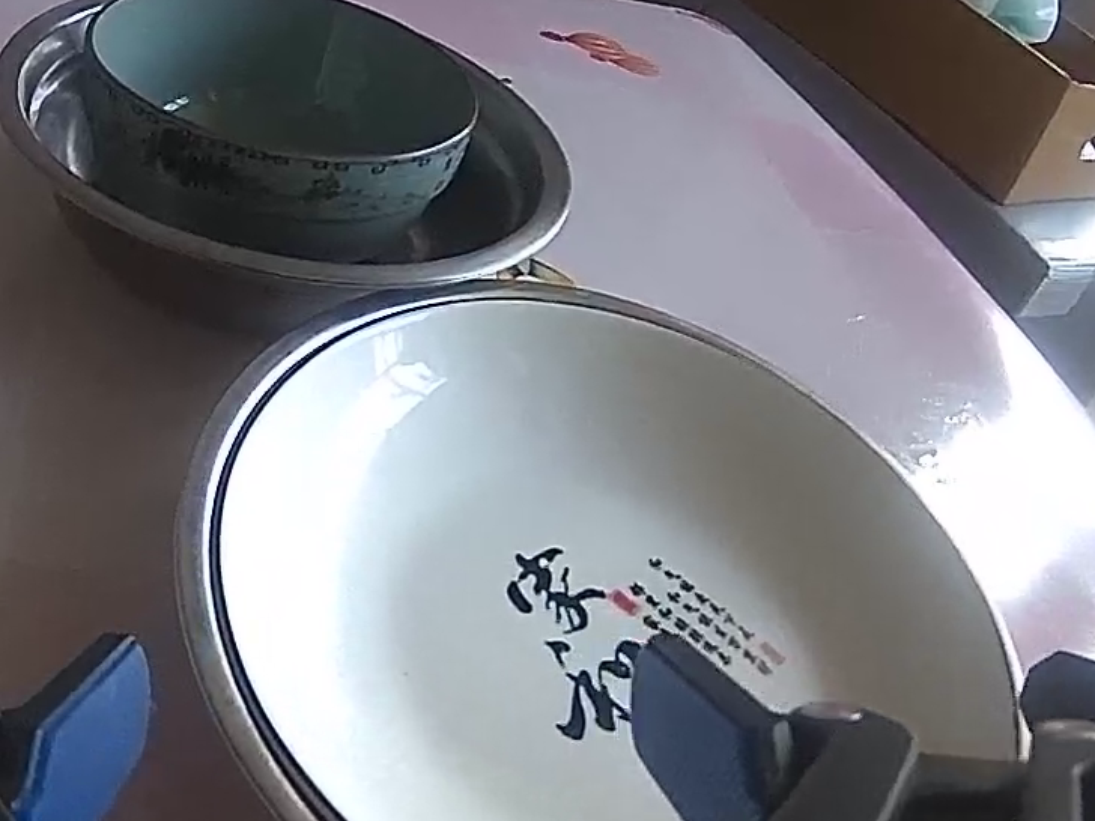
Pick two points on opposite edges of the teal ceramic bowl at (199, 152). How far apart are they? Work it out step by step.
Real size ≈ 10.3 cm
Edges: (88, 81), (462, 155)
Size in the image = √((462 - 88)² + (155 - 81)²) = 381 px
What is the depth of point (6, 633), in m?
0.220
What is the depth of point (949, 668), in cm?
24.5
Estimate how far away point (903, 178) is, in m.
0.841
